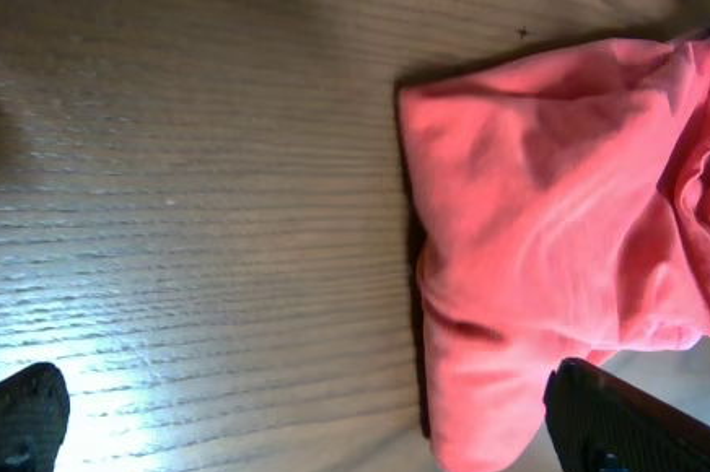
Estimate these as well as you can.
Q1. Which way, and how far, should the hand shift sideways to be centered on the cloth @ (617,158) in centimeters? Format: JSON Count right as positive.
A1. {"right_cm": 12}

Q2. How far should I advance the hand so its fingertips are level with the cloth in centimeters? Format: JSON
A2. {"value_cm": 12}

